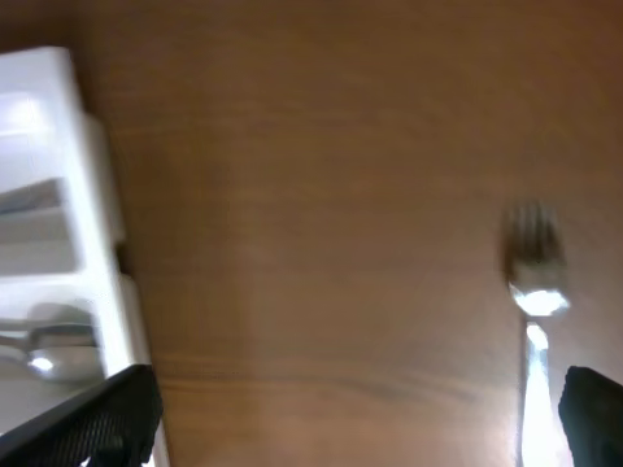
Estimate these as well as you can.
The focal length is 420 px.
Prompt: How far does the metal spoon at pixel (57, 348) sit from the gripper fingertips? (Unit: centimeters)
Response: The metal spoon at pixel (57, 348) is 30.2 cm away.

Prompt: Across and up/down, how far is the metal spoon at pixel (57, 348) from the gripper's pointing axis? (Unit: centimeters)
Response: To line the gripper up with the metal spoon at pixel (57, 348) in its own frame, it should move 21.6 cm left and 13.1 cm down.

